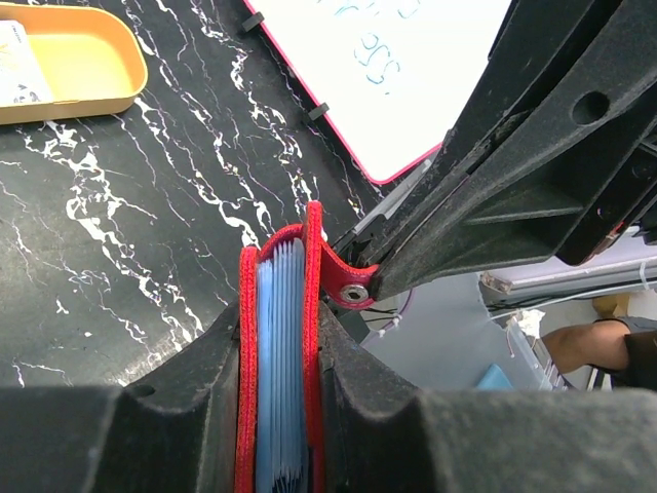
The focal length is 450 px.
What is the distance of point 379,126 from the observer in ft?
2.17

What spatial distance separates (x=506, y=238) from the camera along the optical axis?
17.3 cm

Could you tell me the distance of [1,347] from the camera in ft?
1.15

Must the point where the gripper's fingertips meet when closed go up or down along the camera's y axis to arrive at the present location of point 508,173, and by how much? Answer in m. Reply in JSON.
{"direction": "up", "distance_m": 0.041}

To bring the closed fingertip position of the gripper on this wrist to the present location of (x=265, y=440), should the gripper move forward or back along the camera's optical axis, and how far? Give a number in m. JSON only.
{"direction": "back", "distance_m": 0.054}

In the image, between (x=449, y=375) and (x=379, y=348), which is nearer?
(x=379, y=348)

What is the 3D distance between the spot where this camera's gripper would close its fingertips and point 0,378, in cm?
33.7

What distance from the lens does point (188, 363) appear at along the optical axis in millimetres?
84

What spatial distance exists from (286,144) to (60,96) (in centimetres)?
29.2

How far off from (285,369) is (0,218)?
39.9 centimetres

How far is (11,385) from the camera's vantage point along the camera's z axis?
34.6 centimetres

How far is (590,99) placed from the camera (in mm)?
130

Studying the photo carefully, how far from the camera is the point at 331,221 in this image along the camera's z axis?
2.125 feet

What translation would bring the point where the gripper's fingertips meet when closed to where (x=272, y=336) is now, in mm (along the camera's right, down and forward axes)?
(3, 2, -45)

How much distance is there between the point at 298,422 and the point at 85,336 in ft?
1.24

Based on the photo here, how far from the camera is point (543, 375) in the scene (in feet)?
3.08

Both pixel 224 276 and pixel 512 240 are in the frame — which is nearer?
pixel 512 240

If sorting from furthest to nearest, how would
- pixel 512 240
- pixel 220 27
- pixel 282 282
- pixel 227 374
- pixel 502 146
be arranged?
1. pixel 220 27
2. pixel 512 240
3. pixel 502 146
4. pixel 282 282
5. pixel 227 374

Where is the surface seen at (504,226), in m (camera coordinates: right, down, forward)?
(0.065, -0.007, 0.171)

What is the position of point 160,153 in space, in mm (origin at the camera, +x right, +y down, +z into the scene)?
(-192, -106, 493)

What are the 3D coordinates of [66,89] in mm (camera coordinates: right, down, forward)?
(-270, -162, 433)

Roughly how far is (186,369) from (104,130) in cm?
45.5

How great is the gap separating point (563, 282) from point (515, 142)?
2.442 feet

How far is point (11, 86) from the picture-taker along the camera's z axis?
378mm

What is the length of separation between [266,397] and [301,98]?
62.9cm

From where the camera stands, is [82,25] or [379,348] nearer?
[82,25]

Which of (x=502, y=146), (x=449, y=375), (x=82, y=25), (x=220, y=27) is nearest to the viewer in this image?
(x=502, y=146)
